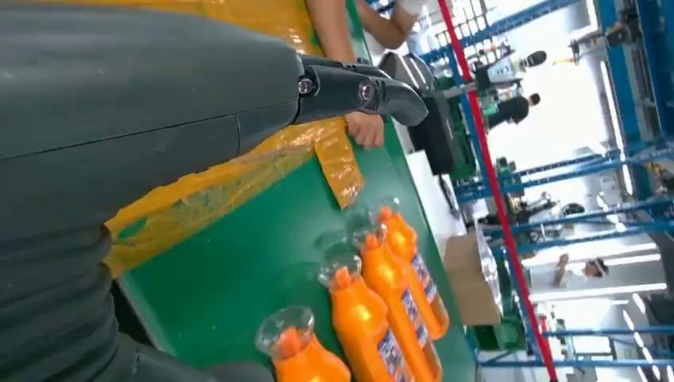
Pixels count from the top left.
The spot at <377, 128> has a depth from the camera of 65.9 centimeters.
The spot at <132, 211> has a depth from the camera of 26.1 centimeters.
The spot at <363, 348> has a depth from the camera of 41.0 centimeters.
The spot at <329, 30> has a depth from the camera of 61.3 centimeters.
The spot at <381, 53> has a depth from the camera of 100.9 centimeters.
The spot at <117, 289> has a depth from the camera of 24.0 centimeters.
